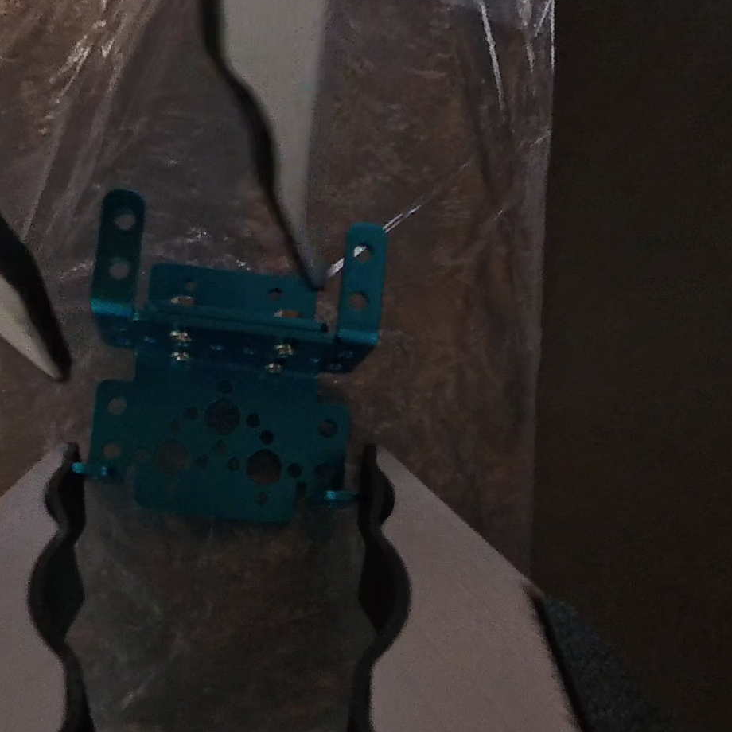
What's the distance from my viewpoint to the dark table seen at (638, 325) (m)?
~0.187 m.

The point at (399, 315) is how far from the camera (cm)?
~17.7 cm.

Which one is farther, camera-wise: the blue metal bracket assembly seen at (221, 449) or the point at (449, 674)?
The blue metal bracket assembly seen at (221, 449).

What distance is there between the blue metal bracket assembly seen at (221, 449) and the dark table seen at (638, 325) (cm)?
~11.1 cm.

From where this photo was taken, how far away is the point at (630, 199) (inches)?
~8.1 in.

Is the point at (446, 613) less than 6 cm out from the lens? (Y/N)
N.

